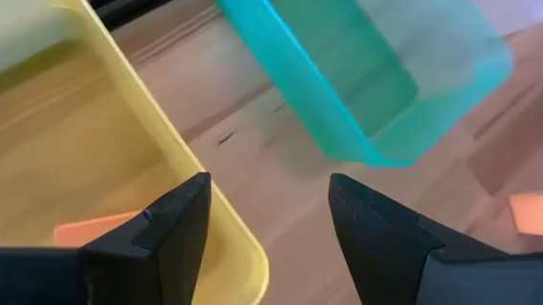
Q: Tell me whether the yellow bin near (64,151) needs to go down or up in the image to reach the orange block near (530,204).
A: down
Q: Given that the yellow bin near (64,151) won't move, must the orange block near (530,204) go left or right to reach it?
A: left
